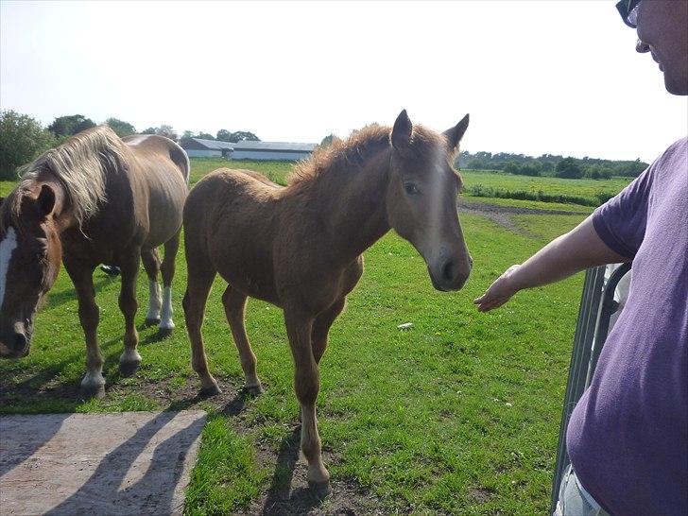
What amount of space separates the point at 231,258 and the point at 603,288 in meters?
2.94

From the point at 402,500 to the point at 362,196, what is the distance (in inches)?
89.2

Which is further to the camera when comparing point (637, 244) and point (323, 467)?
point (323, 467)

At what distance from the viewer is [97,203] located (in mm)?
4484

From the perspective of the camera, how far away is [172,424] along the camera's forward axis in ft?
13.3

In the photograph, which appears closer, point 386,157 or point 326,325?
point 386,157

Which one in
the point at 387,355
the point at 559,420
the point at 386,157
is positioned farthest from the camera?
the point at 387,355

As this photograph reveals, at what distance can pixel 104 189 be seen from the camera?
456cm

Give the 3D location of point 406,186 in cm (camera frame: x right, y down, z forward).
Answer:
(38, -43, 264)

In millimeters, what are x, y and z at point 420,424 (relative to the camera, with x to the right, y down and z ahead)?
(729, 1599, 4211)

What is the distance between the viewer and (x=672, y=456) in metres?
1.18

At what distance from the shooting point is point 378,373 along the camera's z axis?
17.4 feet

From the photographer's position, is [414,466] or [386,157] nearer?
[386,157]

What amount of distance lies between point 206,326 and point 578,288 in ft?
28.5

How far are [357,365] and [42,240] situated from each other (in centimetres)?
358

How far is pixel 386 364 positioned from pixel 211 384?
2139 millimetres

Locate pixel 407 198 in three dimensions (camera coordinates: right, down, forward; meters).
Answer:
(0.38, -0.36, 2.64)

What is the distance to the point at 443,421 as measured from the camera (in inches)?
169

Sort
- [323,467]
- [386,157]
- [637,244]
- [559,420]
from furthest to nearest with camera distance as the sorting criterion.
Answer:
[559,420], [323,467], [386,157], [637,244]

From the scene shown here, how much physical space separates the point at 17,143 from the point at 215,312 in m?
29.1

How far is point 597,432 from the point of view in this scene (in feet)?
4.50

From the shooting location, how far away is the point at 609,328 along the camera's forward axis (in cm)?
208

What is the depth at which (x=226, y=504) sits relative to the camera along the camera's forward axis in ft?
10.3
